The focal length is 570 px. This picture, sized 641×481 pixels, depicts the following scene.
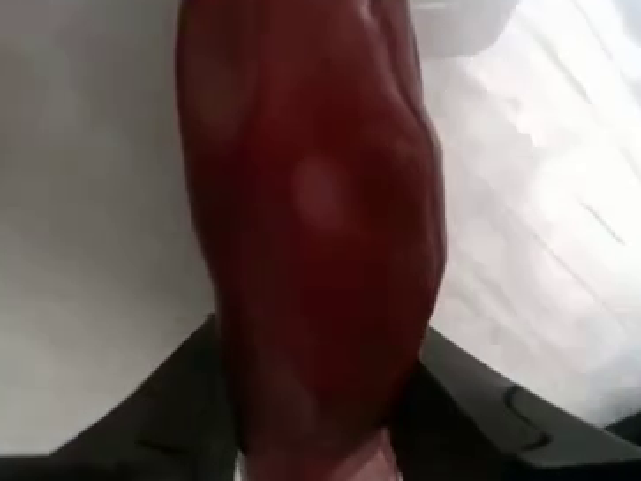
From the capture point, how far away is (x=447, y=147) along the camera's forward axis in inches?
4.84

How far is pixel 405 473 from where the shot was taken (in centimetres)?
9.3

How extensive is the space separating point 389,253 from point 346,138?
0.054 feet

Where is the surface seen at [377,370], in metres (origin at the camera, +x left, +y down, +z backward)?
(-0.008, 0.019, -0.085)

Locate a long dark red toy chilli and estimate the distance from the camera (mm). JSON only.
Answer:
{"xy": [309, 204], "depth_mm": 75}

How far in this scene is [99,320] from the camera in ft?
0.44

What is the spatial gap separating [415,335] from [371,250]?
0.02m

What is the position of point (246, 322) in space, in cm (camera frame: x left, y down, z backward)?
(1.1, 1.2, -8.2)

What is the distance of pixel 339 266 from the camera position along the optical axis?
78 millimetres

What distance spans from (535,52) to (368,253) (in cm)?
6.1

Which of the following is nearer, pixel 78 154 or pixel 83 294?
pixel 78 154

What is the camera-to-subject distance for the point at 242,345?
3.30 inches

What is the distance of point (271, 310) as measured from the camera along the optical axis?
0.264 feet

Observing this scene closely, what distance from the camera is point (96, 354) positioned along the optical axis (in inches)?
5.61

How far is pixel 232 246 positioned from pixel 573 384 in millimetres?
154

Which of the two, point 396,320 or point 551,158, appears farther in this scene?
point 551,158

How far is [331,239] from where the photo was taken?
0.08 meters

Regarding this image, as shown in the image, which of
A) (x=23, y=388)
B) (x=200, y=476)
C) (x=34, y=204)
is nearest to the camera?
(x=200, y=476)
